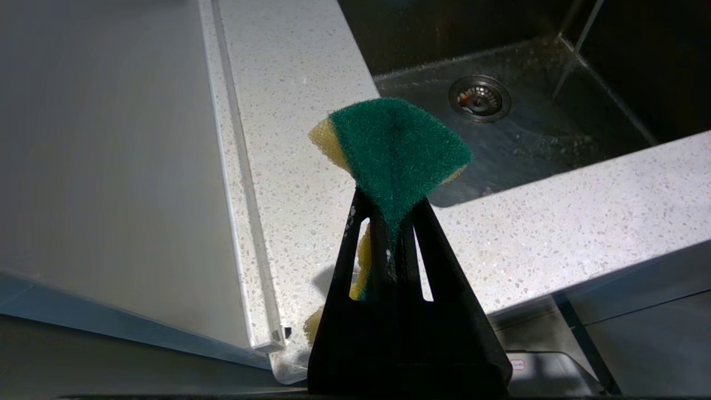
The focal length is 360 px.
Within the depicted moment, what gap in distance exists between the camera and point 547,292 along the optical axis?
290 mm

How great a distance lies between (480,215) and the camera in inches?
12.78

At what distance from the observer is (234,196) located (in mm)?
338

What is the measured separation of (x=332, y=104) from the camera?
0.393 m

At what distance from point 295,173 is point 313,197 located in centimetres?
3.3

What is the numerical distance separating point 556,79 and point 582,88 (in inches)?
1.94

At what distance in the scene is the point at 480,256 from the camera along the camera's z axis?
30.6 centimetres

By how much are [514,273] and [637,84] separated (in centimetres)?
57.3

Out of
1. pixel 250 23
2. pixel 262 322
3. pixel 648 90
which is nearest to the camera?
pixel 262 322

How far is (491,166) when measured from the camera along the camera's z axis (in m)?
0.615

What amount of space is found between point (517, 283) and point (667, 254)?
135 millimetres

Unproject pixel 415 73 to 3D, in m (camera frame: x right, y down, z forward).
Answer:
(0.120, -0.266, 0.720)

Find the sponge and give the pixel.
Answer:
(397, 144)

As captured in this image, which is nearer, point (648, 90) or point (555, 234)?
point (555, 234)

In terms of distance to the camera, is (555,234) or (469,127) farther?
(469,127)

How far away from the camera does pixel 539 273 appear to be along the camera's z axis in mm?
297

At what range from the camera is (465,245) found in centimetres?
31.2

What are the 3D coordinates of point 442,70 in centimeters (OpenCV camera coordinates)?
(17.7, -27.3, 72.5)
